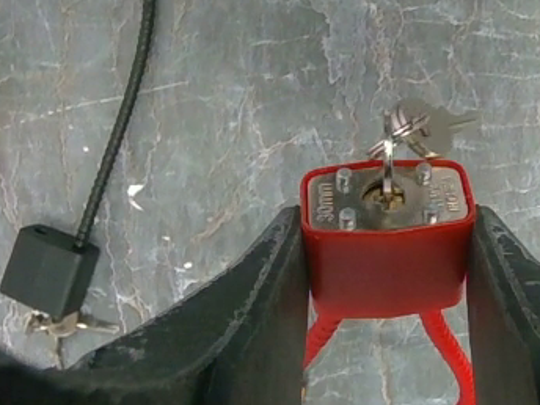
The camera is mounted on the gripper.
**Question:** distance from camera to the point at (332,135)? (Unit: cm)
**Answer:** 29.1 centimetres

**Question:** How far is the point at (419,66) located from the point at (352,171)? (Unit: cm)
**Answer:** 15.5 centimetres

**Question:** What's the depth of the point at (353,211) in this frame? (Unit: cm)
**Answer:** 12.9 centimetres

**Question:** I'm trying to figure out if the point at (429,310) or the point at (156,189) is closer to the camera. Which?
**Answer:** The point at (429,310)

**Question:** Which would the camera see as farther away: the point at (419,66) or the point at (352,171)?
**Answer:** The point at (419,66)

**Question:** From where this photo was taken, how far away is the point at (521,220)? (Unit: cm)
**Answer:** 26.7 centimetres

